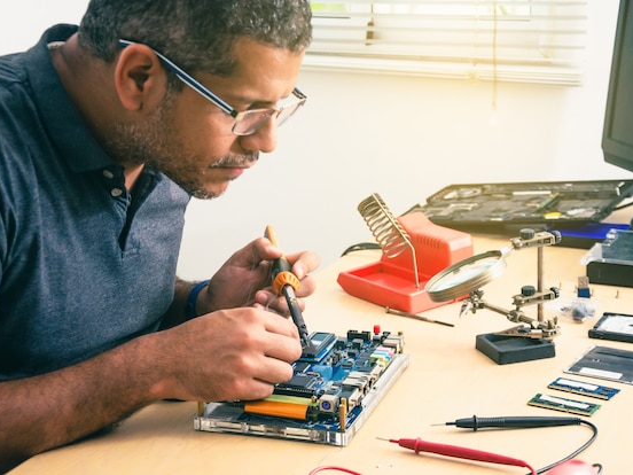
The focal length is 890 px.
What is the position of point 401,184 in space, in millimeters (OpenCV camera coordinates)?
(258, -161, 2682)

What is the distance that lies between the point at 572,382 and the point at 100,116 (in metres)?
0.78

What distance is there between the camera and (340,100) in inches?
108

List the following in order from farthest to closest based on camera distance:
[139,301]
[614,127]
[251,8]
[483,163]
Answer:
[483,163], [614,127], [139,301], [251,8]

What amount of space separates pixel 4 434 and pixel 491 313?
2.72 ft

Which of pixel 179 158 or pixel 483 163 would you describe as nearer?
pixel 179 158

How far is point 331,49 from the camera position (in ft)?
9.07

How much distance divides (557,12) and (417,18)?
41 cm

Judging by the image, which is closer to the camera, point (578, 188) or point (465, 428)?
point (465, 428)

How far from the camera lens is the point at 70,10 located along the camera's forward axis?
9.76 ft

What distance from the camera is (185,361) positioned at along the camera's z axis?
1148 millimetres

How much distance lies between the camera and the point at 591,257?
1698 millimetres

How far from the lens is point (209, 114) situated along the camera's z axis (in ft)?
4.09

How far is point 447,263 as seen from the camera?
160 centimetres

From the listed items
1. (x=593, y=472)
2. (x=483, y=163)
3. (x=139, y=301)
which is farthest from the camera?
(x=483, y=163)

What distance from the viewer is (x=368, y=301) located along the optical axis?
164cm

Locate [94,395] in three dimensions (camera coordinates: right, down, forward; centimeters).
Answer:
(-28, 20, 114)

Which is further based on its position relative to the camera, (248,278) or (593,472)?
(248,278)

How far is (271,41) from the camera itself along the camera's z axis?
122 centimetres

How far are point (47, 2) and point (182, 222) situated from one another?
64.6 inches

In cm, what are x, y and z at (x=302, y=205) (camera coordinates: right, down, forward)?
(-5, -10, 287)

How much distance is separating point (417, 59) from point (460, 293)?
1398 millimetres

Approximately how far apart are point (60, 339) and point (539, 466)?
0.69 meters
